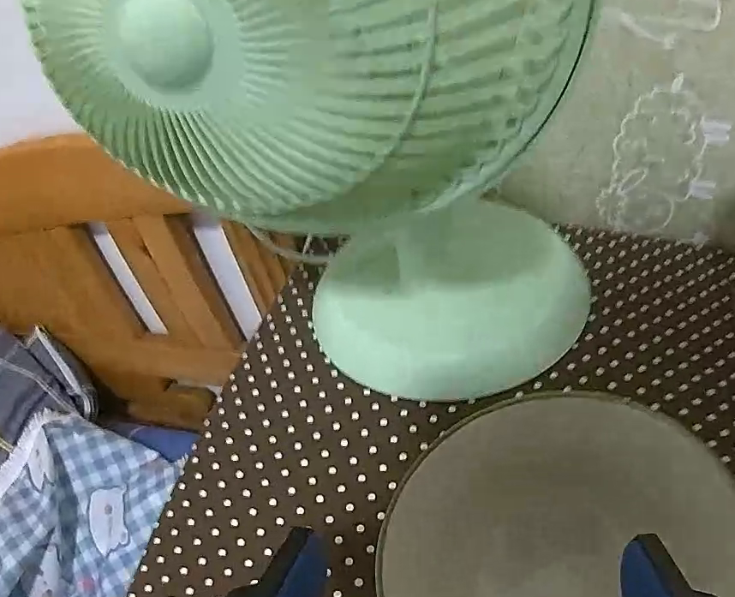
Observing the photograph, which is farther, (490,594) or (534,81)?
(490,594)

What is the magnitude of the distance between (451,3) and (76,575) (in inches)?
28.11

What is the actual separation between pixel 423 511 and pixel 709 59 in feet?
0.999

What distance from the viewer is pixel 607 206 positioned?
35.0 cm

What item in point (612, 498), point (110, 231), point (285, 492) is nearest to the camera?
point (612, 498)

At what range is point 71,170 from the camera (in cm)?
45.8

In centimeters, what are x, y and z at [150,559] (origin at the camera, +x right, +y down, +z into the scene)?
(-12.1, 12.8, 23.6)

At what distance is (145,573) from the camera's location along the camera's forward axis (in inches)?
9.10

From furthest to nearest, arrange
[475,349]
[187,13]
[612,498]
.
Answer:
[475,349]
[612,498]
[187,13]

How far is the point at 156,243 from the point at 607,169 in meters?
0.407

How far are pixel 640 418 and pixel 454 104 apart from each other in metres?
0.125

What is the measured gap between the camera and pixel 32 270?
613mm

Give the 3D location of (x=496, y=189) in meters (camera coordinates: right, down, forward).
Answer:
(0.092, -0.082, 0.376)

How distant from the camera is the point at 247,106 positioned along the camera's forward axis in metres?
0.142

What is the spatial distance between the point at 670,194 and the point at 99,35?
1.144 ft

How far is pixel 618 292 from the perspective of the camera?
30.7 cm

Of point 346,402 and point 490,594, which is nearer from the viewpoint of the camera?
point 490,594

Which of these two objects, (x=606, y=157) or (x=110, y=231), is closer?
(x=606, y=157)

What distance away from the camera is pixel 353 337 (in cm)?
30.3

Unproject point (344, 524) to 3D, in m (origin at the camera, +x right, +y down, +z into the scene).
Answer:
(-0.013, 0.105, 0.231)

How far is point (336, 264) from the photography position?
345 millimetres

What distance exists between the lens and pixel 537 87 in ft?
0.436

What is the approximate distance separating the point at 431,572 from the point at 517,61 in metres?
0.157
